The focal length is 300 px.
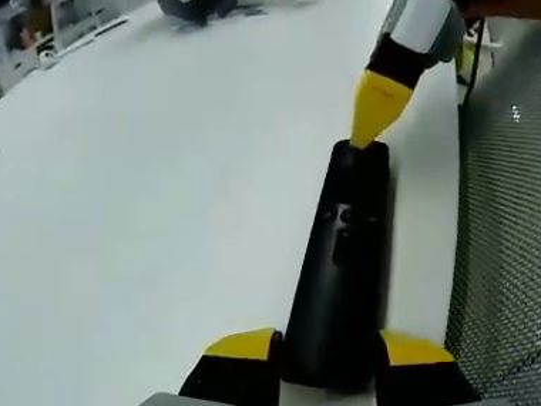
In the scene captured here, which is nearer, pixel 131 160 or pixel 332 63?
pixel 131 160

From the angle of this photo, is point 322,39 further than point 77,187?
Yes

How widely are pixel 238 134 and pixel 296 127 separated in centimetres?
4.8

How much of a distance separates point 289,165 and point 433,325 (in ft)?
0.455

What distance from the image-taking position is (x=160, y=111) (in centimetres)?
29.2

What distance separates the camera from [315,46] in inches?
13.91

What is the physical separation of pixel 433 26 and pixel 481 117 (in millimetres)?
138

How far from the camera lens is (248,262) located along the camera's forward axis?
16.5cm

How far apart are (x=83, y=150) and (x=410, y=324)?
32.5 cm

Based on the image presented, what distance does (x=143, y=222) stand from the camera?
0.646ft

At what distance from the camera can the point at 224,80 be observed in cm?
31.7

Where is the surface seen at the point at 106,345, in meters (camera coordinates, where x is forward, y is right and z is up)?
(0.142, -0.099, -0.082)

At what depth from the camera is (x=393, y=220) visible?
0.540ft

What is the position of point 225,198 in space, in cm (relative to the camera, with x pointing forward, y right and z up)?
(19.9, -3.0, 0.3)

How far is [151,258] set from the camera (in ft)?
0.580

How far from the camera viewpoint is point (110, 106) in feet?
1.082

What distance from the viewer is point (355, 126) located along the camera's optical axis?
161 mm

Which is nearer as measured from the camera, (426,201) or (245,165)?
(426,201)

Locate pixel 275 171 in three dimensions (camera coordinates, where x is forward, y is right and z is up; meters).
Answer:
(0.209, 0.003, 0.022)

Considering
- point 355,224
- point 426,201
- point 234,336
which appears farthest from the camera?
point 426,201

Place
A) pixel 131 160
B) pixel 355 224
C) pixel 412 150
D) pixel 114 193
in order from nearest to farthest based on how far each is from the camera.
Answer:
pixel 355 224 → pixel 412 150 → pixel 114 193 → pixel 131 160

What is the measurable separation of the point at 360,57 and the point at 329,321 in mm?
307

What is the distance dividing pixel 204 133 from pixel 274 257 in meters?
0.138
